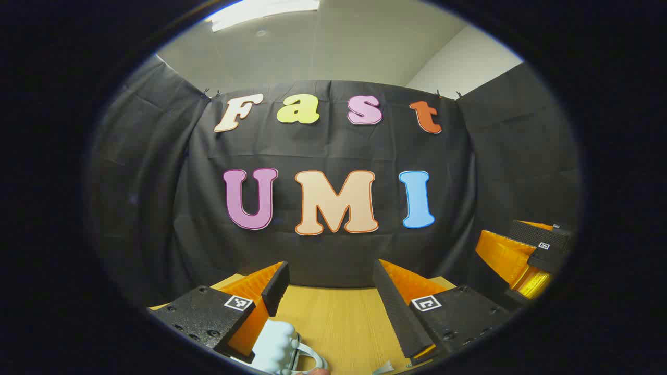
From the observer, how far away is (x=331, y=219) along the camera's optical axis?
672 mm

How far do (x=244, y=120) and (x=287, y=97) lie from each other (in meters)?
0.28

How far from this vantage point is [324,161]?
70.3 cm

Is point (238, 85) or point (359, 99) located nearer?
point (359, 99)

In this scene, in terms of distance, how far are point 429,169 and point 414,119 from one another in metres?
0.32

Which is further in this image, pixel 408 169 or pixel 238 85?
pixel 238 85

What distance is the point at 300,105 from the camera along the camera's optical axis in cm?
76.2

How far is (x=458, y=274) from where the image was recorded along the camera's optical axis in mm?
537

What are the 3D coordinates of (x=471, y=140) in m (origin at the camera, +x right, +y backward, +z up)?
(0.799, -0.672, 0.328)

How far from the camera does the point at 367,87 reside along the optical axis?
790 mm

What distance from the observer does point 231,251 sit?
66.5 cm

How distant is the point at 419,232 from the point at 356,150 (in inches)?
19.91

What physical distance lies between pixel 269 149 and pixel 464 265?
3.699ft

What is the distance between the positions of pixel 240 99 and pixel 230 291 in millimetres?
1129

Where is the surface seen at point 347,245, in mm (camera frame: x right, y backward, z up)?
(60, -661, -257)

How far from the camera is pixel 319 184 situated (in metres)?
0.68

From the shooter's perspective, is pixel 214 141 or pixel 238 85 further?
pixel 238 85

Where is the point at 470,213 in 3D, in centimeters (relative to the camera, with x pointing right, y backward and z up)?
(70.8, -63.3, -13.4)

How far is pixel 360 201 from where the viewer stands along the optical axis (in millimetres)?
677

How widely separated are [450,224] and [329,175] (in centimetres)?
63.6

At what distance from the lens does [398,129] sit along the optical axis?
2.398ft
